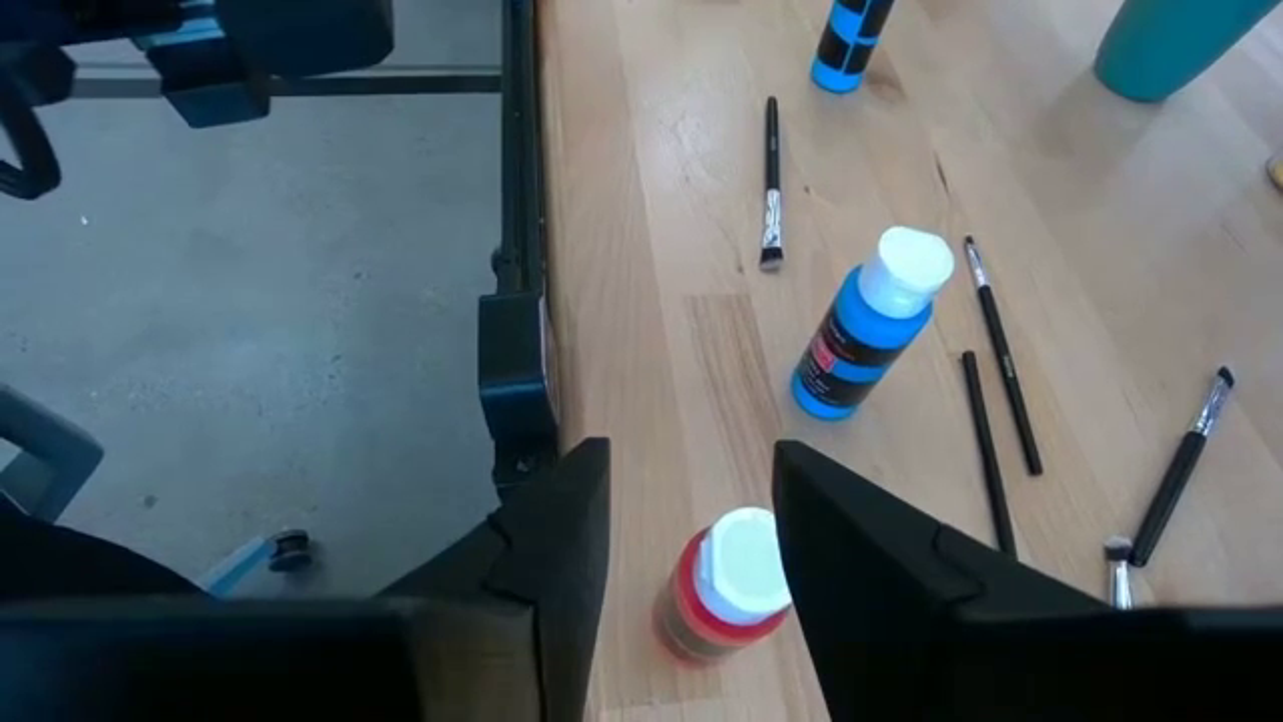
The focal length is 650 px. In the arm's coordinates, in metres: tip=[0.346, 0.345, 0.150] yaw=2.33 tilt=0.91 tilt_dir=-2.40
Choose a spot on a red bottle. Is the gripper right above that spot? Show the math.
Red bottle: pixel (730, 582)
Where the gripper would land: (659, 610)
Error right in the picture ≈ 0.014 m
Error up in the picture ≈ -0.004 m
Picture right, in the arm's axes = (cos(yaw), sin(yaw)) = (cos(2.33), sin(2.33)) = (-0.688, 0.725)
Picture up, in the arm's axes = (-sin(yaw), cos(yaw)) = (-0.725, -0.688)
Move = error right * picture right + error up * picture up = 0.014 * (-0.688, 0.725) + (-0.004) * (-0.725, -0.688) = (-0.007, 0.013) m
Goal = tip + move = (0.346, 0.345) + (-0.007, 0.013) = (0.339, 0.358) m
Length of the move = sqrt((-0.007)^2 + 0.013^2) = 0.015 m
Lined up (within 0.02 m)? 0.015 < 0.02, so yes
